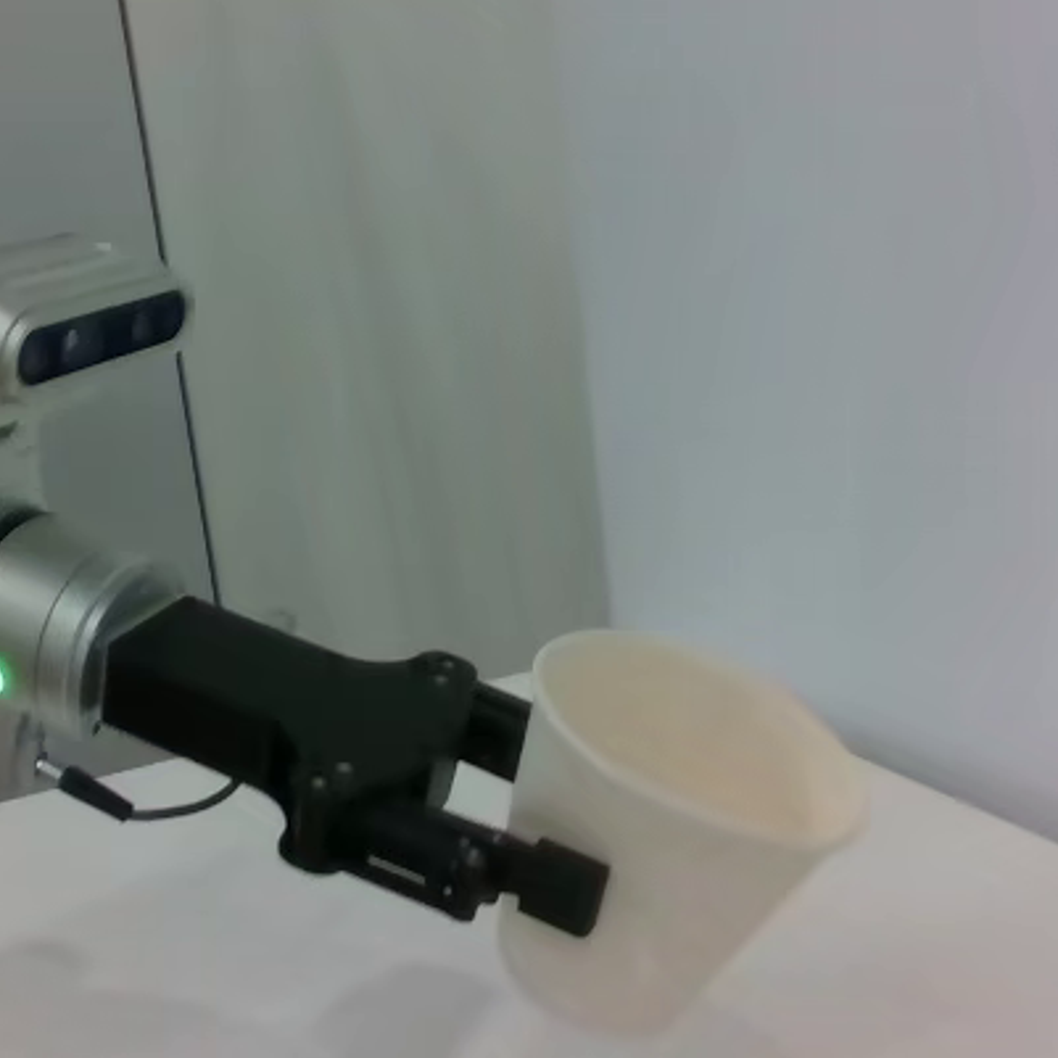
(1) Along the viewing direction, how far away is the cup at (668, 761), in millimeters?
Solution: Roughly 477 mm
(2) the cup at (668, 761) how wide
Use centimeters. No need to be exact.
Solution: Roughly 8 cm
